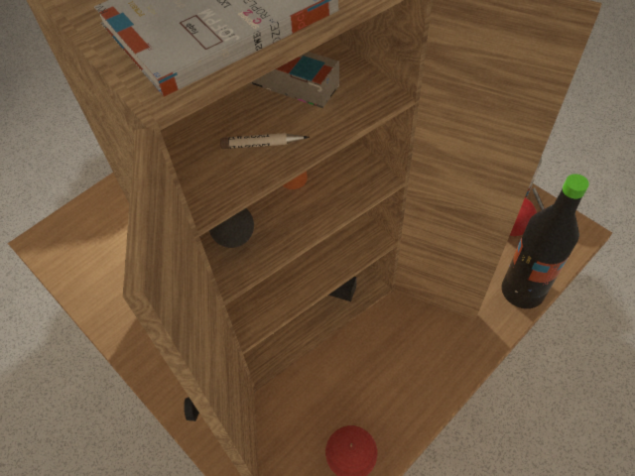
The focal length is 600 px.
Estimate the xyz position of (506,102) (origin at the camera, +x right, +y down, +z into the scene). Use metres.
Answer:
(0.202, -0.145, 0.637)

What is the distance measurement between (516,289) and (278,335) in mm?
411

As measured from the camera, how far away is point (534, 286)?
0.970m

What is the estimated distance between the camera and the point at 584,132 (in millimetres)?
2106

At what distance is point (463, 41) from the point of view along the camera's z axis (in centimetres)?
60.0

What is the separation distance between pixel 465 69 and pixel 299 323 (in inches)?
21.68

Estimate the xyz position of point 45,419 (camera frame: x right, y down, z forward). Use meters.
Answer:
(-0.737, 0.493, 1.611)

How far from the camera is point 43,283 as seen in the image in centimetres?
110.8

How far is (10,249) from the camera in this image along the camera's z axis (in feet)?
6.332

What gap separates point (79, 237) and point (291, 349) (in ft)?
1.598

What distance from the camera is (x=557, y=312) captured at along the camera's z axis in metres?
1.723

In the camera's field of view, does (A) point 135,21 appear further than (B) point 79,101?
No

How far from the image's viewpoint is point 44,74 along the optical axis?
240.2 centimetres

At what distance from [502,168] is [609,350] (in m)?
1.175

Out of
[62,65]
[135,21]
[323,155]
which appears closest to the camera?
[135,21]

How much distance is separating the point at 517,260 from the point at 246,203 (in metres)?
0.534

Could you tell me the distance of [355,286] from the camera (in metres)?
1.052

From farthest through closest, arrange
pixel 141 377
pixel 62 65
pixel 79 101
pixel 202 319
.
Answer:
pixel 141 377
pixel 79 101
pixel 62 65
pixel 202 319

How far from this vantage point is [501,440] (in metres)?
1.530

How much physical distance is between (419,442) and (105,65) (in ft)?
2.312

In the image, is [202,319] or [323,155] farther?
[323,155]

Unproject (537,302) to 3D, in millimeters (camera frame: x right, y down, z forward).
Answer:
(377, 112, 1022)

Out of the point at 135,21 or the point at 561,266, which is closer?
the point at 135,21
